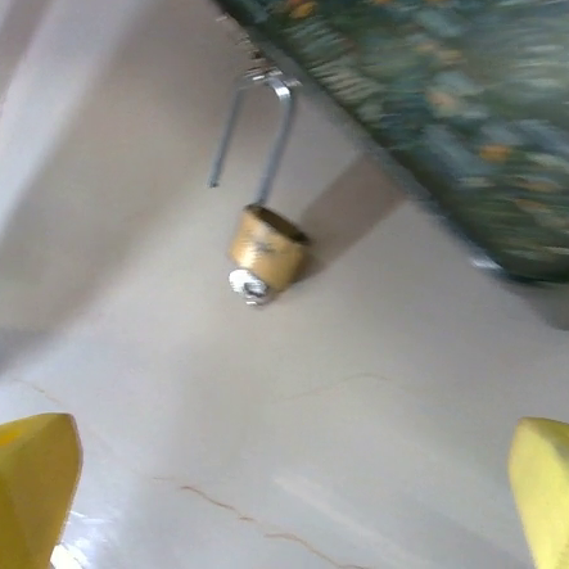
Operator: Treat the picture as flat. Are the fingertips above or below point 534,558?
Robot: Above.
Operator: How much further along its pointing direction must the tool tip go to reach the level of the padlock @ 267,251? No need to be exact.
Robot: About 11 cm.
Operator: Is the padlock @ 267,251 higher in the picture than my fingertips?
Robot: Yes.
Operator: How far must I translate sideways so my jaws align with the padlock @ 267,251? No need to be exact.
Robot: Left 1 cm.
